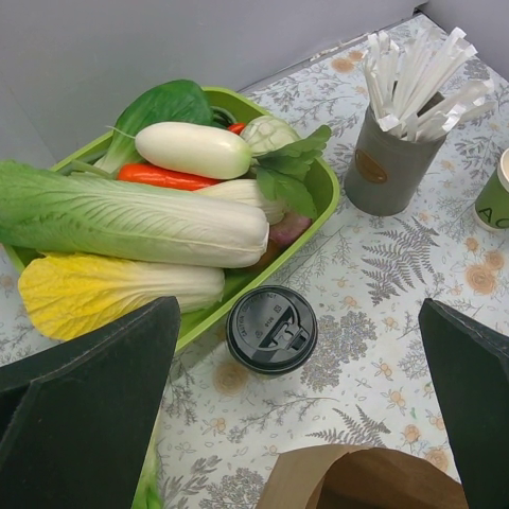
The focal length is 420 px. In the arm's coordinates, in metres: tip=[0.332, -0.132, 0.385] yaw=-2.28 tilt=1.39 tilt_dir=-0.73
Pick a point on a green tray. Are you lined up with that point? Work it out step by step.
Green tray: at (322, 182)
Where the gripper would land if lowered straight down: (264, 431)
Error right in the image ≈ 0.057 m
Error up in the image ≈ 0.295 m
Image right, in the arm's axes = (cos(yaw), sin(yaw)) = (cos(-2.28), sin(-2.28)) = (-0.651, -0.759)
Image up, in the arm's axes = (-sin(yaw), cos(yaw)) = (0.759, -0.651)
Move = error right * image right + error up * image up = 0.057 * (-0.651, -0.759) + 0.295 * (0.759, -0.651) = (0.187, -0.235) m
Target = tip + move = (0.332, -0.132) + (0.187, -0.235) = (0.519, -0.367) m
Length of the move = sqrt(0.187^2 + (-0.235)^2) = 0.300 m
Lined up (within 0.02 m)? 0.300 >= 0.02, so no
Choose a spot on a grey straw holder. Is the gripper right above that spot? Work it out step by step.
Grey straw holder: at (388, 167)
Where the gripper would land if lowered straight down: (264, 431)
Error right in the image ≈ 0.135 m
Error up in the image ≈ 0.297 m
Image right, in the arm's axes = (cos(yaw), sin(yaw)) = (cos(-2.28), sin(-2.28)) = (-0.651, -0.759)
Image up, in the arm's axes = (-sin(yaw), cos(yaw)) = (0.759, -0.651)
Move = error right * image right + error up * image up = 0.135 * (-0.651, -0.759) + 0.297 * (0.759, -0.651) = (0.138, -0.296) m
Target = tip + move = (0.332, -0.132) + (0.138, -0.296) = (0.470, -0.428) m
Length of the move = sqrt(0.138^2 + (-0.296)^2) = 0.327 m
Lined up (within 0.02 m)? 0.327 >= 0.02, so no
